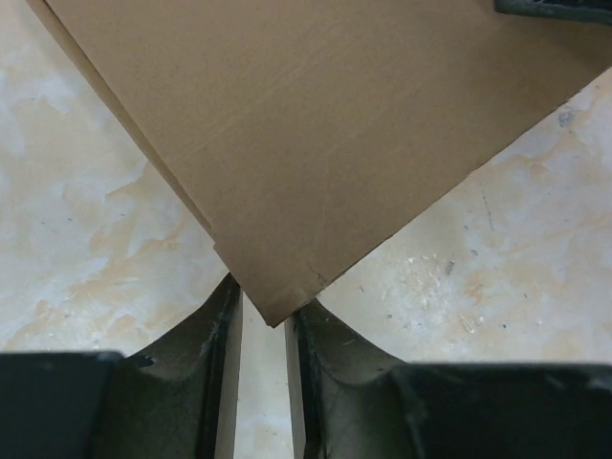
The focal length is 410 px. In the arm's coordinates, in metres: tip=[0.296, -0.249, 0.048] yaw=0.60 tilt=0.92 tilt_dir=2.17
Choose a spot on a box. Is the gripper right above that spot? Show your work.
Box: at (311, 112)
Going straight down, the gripper lands at: (263, 283)
Gap right in the picture ≈ 0.014 m
Gap up in the picture ≈ 0.052 m
Picture right, in the arm's axes = (cos(yaw), sin(yaw)) = (cos(0.60), sin(0.60)) = (0.825, 0.565)
Picture up, in the arm's axes = (-sin(yaw), cos(yaw)) = (-0.565, 0.825)
Move = gap right * picture right + gap up * picture up = 0.014 * (0.825, 0.565) + 0.052 * (-0.565, 0.825) = (-0.018, 0.051) m
Goal = tip + move = (0.296, -0.249) + (-0.018, 0.051) = (0.278, -0.198) m
Length of the move = sqrt((-0.018)^2 + 0.051^2) = 0.054 m
Lined up (within 0.02 m)? 0.054 >= 0.02, so no
